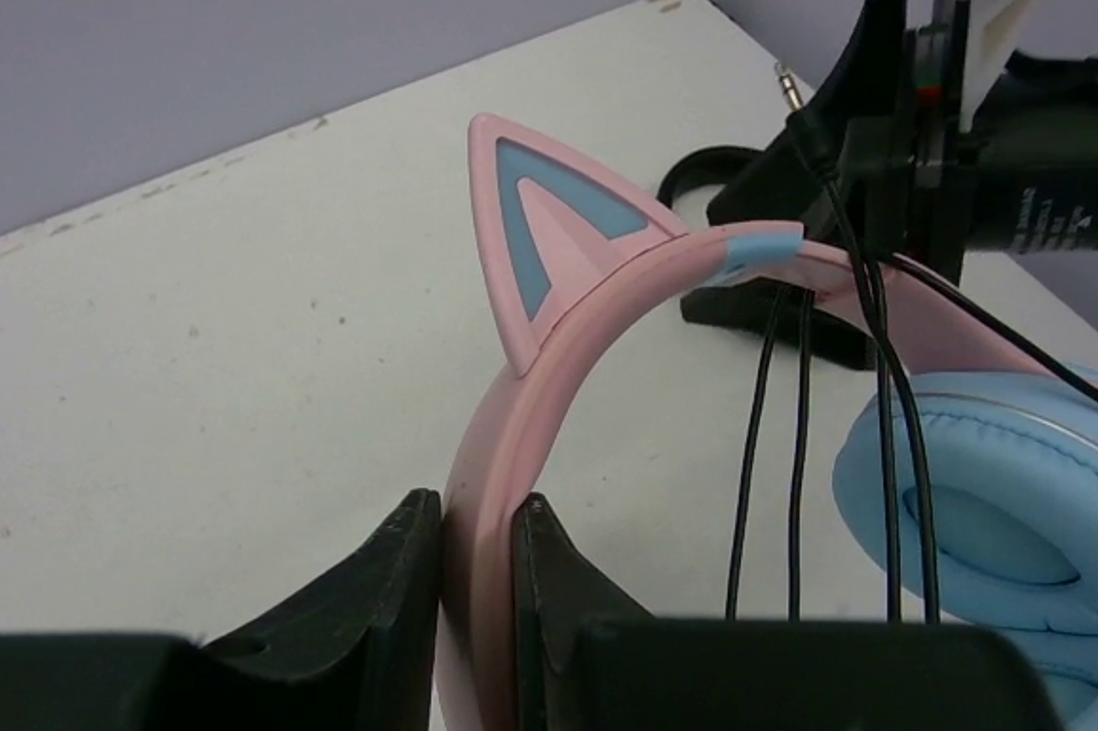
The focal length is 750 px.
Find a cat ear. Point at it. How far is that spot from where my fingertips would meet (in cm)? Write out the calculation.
Where the fingertips would meet: pixel (475, 507), depth: about 14.9 cm
Cat ear: pixel (561, 221), depth: about 14.2 cm
Ahead = object depth - fingertip depth = 14.2 - 14.9 = -0.7 cm
Right of the fingertips: about 1.7 cm
Down from the fingertips: about -5.6 cm
Straight-line distance = sqrt(ahead^2 + right^2 + down^2) = sqrt((-0.7)^2 + 1.7^2 + (-5.6)^2) = 5.9 cm
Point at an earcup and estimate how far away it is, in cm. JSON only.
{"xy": [1017, 443], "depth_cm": 18.0}
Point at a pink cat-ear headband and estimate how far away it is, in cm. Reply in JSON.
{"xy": [582, 253], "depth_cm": 14.2}
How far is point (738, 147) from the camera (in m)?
0.639
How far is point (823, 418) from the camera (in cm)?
56.2
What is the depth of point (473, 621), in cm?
12.7
